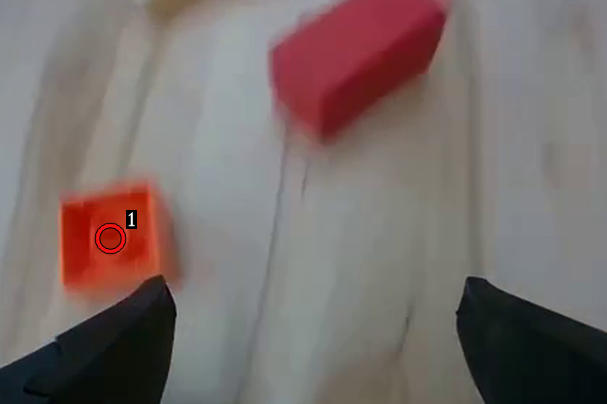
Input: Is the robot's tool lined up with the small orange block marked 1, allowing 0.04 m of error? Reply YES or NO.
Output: NO
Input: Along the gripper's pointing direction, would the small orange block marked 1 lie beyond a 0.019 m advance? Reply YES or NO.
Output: YES
